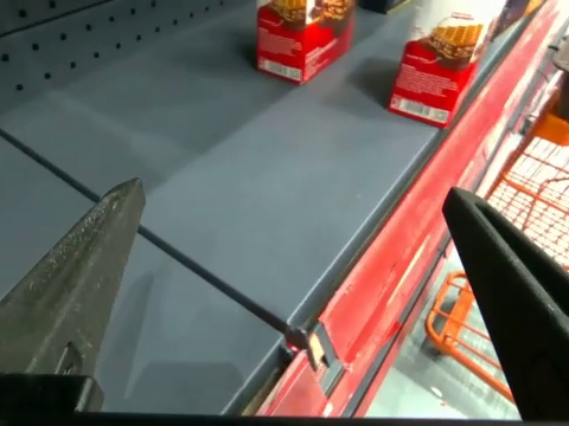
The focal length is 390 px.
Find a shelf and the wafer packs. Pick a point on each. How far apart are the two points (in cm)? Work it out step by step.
Shelf: at (238, 166), depth ≈ 25.1 cm
Wafer packs: at (441, 65), depth ≈ 27.5 cm
Gap in the image plane ≈ 16.1 cm
Depth gap = 27.5 - 25.1 = 2.4 cm
Straight-line distance = √(gap in the image plane² + depth gap²) = √(16.1² + 2.4²) = 16.3 cm
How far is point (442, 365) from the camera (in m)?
1.032
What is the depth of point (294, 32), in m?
0.312
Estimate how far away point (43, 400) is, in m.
0.062
